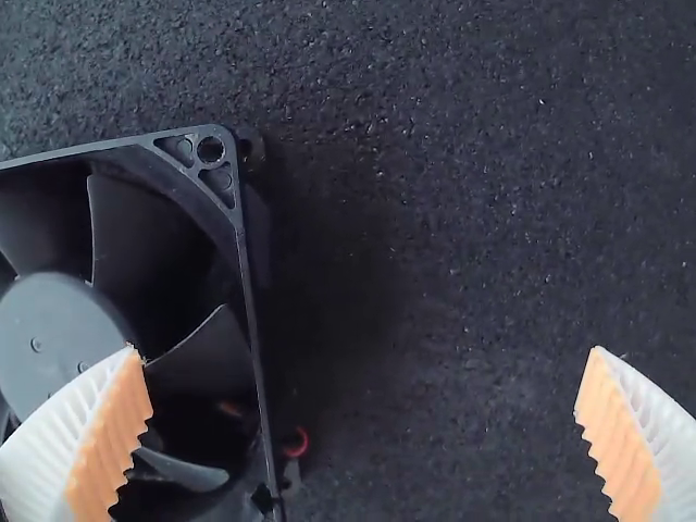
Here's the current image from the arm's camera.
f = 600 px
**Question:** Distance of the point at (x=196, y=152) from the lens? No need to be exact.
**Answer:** 4 inches

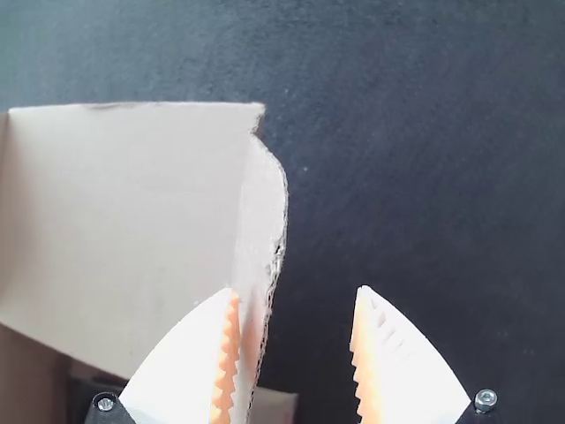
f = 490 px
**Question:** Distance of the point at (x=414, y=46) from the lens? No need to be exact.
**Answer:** 12 inches

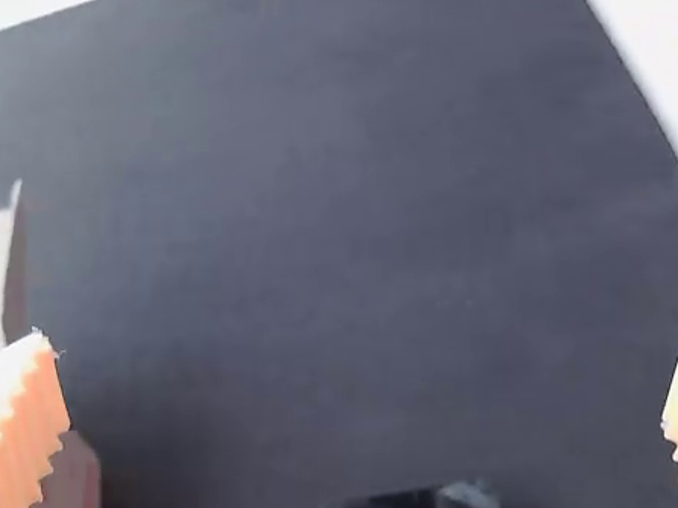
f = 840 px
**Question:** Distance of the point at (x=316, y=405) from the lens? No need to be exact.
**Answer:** 20 inches

